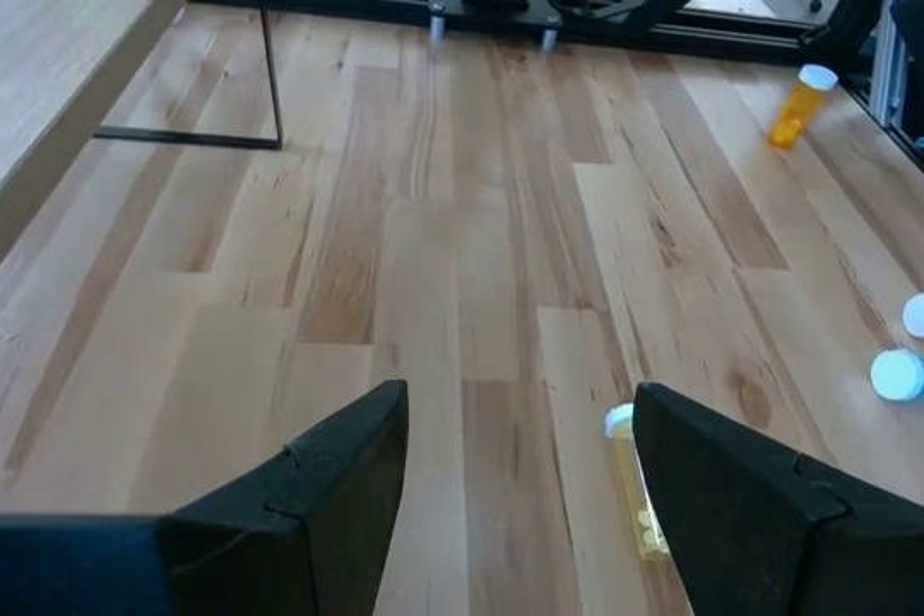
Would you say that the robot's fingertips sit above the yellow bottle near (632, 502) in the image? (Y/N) Y
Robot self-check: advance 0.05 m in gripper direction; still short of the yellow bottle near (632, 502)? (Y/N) Y
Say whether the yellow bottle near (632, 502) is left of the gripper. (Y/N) N
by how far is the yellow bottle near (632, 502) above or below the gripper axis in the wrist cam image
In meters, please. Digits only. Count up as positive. -0.106
